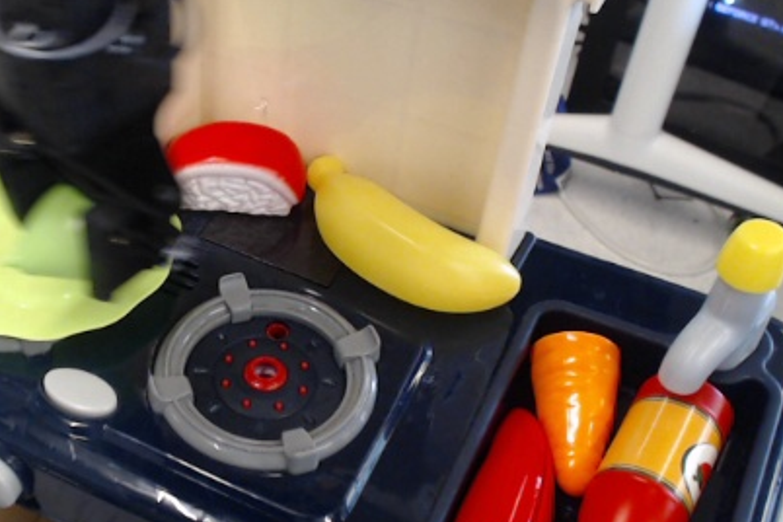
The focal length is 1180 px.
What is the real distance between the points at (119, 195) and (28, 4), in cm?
6.9
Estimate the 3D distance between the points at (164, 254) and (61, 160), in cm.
5.1
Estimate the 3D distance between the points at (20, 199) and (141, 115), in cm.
7.1
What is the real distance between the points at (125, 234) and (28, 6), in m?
0.077
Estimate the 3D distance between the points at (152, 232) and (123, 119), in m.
0.036
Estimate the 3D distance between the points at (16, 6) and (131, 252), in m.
0.087
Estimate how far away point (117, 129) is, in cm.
36.9
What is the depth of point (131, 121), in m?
0.372
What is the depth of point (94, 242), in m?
0.380
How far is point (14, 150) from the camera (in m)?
0.403
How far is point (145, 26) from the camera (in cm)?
34.8
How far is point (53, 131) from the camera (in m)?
0.362
